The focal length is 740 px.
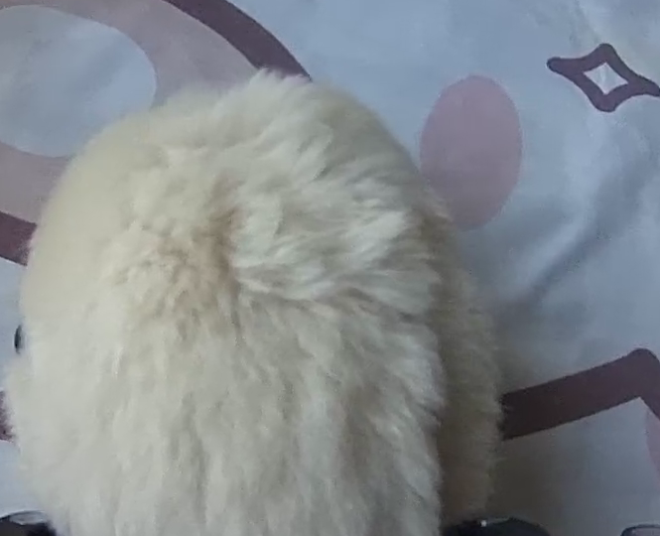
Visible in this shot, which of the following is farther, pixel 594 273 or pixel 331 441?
pixel 594 273

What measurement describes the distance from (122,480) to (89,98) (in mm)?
131

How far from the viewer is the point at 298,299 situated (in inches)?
3.96

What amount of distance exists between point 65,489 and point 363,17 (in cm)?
16.4

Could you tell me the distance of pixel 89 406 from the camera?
0.319 ft

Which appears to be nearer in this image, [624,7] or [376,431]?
[376,431]

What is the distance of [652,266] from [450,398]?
11.7 cm

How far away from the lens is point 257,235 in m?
0.104

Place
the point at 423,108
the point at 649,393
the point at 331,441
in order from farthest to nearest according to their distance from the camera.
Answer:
the point at 423,108 > the point at 649,393 > the point at 331,441

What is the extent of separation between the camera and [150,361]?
0.316ft

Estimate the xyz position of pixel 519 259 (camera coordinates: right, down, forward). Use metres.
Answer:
(0.050, -0.003, 0.190)

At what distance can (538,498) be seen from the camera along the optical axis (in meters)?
0.169

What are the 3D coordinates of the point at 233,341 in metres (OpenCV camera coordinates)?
(-0.013, 0.010, 0.097)

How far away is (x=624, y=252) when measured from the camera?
19.6 cm

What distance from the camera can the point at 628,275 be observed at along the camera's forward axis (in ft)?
0.635

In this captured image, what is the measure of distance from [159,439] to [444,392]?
4.1cm

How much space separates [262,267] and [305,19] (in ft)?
0.428

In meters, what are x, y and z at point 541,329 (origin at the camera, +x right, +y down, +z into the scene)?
(0.054, 0.015, 0.184)

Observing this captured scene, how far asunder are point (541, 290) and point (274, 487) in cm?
11.7

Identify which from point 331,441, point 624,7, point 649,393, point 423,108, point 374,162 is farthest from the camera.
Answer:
point 624,7

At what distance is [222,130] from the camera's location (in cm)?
11.6

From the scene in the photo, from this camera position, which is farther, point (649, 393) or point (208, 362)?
point (649, 393)

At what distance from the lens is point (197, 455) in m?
0.093
